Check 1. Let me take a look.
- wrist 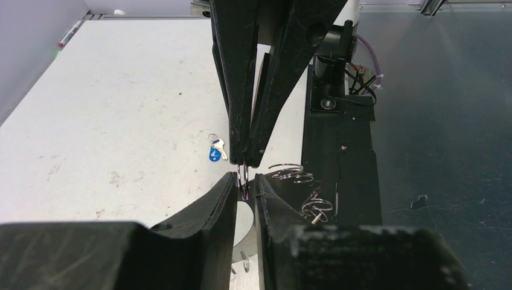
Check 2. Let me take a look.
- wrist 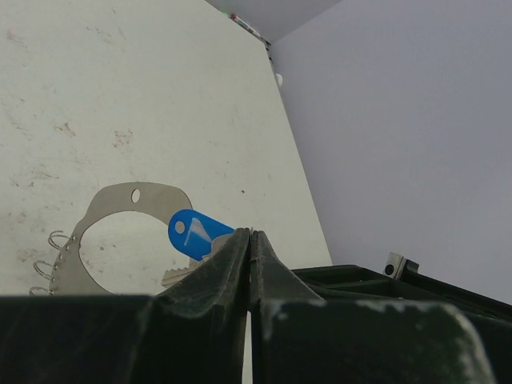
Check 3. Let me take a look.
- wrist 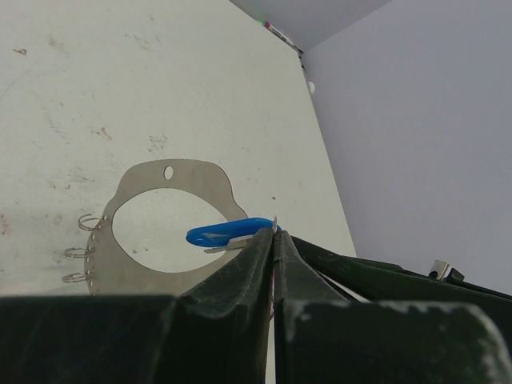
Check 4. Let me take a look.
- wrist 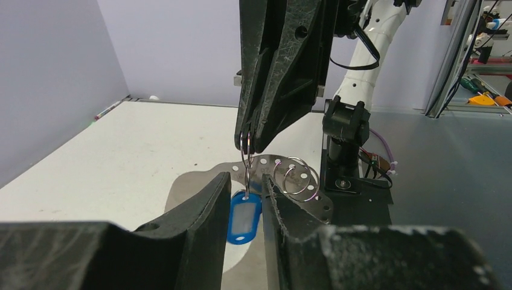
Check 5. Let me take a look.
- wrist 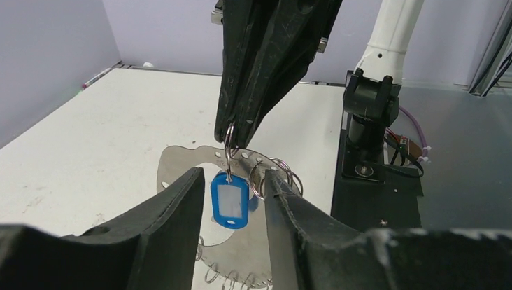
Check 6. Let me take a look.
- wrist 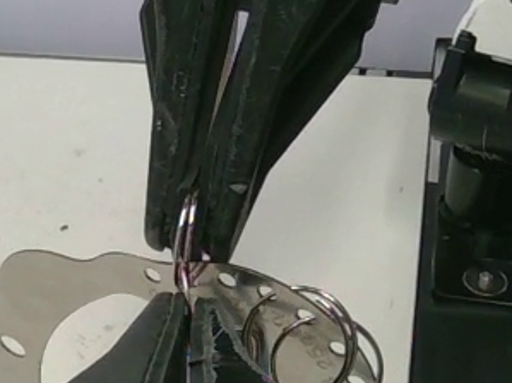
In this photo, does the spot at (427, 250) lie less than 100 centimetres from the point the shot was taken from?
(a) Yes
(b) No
(a) Yes
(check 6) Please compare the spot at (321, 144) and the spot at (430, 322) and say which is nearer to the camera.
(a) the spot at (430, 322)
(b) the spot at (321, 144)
(a) the spot at (430, 322)
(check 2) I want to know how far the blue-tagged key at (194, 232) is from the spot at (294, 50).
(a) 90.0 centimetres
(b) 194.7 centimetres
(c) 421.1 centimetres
(a) 90.0 centimetres
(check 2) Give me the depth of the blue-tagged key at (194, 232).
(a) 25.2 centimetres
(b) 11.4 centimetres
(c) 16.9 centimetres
(c) 16.9 centimetres
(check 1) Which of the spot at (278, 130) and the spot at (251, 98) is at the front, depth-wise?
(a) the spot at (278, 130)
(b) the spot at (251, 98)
(b) the spot at (251, 98)
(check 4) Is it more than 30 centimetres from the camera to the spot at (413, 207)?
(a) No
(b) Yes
(b) Yes
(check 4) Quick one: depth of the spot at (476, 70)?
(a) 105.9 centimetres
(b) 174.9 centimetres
(a) 105.9 centimetres
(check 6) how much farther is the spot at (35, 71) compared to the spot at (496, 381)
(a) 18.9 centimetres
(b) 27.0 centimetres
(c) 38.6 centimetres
(c) 38.6 centimetres
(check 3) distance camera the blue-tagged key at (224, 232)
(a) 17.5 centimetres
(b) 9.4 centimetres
(a) 17.5 centimetres
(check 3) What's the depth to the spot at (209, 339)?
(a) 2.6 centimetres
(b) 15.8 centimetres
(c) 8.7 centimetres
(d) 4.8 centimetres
(d) 4.8 centimetres
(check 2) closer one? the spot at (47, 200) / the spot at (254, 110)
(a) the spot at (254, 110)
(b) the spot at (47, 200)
(b) the spot at (47, 200)
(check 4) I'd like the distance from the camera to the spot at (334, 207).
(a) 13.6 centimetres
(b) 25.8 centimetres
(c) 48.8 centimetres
(c) 48.8 centimetres
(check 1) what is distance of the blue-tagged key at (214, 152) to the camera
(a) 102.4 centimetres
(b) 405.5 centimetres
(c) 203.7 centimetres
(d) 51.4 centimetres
(d) 51.4 centimetres
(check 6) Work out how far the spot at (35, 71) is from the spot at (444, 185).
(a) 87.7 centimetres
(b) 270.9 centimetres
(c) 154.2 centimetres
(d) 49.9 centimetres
(d) 49.9 centimetres
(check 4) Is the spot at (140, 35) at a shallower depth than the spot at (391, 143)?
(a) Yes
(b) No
(b) No
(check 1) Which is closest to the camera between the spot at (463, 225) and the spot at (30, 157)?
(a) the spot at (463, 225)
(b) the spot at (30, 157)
(a) the spot at (463, 225)
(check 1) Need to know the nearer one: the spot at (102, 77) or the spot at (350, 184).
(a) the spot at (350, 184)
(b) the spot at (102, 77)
(a) the spot at (350, 184)
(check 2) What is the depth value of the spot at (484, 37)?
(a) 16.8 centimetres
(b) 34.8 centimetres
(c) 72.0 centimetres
(c) 72.0 centimetres
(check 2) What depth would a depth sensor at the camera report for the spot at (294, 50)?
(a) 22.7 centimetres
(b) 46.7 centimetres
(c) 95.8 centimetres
(c) 95.8 centimetres
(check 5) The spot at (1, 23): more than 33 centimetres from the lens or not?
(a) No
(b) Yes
(b) Yes
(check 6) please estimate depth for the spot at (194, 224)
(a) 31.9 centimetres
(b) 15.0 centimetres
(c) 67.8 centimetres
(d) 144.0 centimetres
(b) 15.0 centimetres
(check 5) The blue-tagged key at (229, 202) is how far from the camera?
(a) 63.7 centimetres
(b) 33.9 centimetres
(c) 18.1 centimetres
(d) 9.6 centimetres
(c) 18.1 centimetres
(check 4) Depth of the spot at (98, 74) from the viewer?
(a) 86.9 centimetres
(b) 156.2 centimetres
(a) 86.9 centimetres
